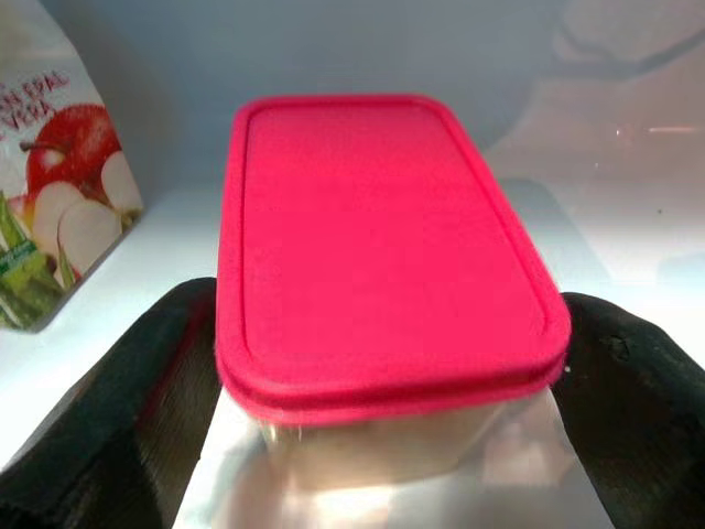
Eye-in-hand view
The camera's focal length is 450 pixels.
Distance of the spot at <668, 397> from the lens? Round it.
It's 6 cm away.
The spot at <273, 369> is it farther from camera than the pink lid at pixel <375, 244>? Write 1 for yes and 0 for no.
0
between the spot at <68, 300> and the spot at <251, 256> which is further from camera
The farther one is the spot at <68, 300>.
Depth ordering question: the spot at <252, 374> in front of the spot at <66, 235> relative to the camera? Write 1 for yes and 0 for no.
1
